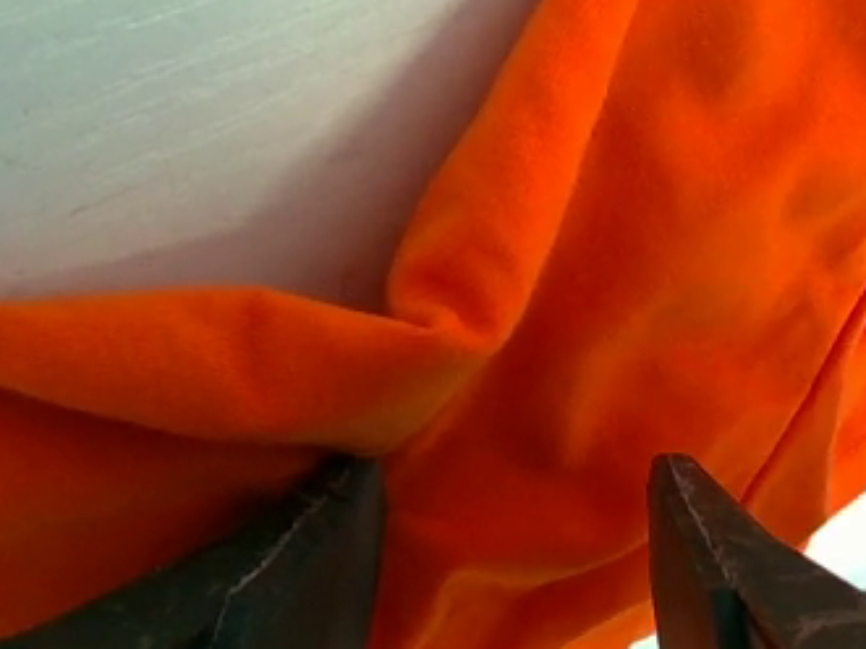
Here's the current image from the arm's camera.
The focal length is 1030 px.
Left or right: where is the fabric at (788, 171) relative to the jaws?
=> right
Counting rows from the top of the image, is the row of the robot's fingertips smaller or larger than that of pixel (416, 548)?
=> smaller
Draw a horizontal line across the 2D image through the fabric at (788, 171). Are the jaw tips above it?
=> no
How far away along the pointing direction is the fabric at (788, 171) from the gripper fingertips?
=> 39 millimeters
